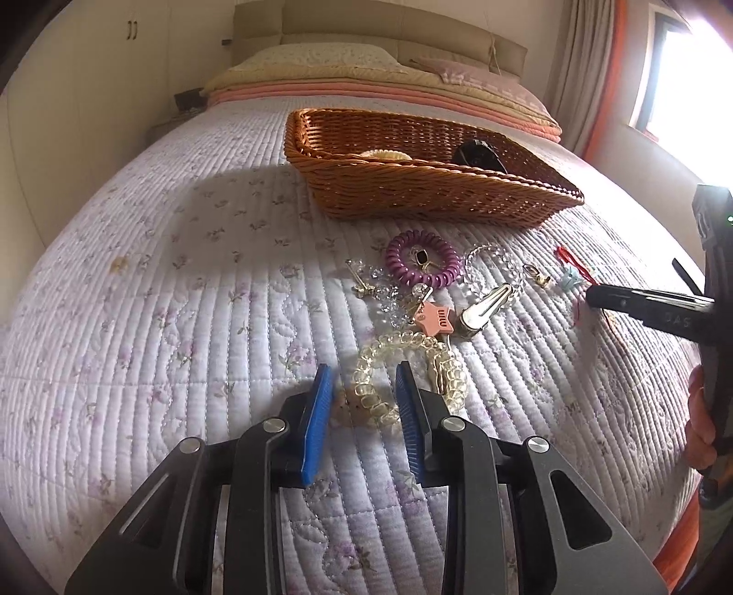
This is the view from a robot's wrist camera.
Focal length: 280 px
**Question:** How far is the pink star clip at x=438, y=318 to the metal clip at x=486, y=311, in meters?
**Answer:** 0.035 meters or so.

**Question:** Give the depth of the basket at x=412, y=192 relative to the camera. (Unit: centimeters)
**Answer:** About 19.2 centimeters from the camera.

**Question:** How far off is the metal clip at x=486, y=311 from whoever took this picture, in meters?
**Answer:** Roughly 0.159 meters.

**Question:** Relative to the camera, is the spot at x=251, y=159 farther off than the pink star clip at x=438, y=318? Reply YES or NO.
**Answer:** YES

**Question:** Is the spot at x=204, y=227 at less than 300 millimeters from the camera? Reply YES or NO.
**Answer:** YES

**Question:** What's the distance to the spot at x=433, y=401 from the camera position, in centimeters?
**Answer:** Somewhere near 8.9 centimeters.

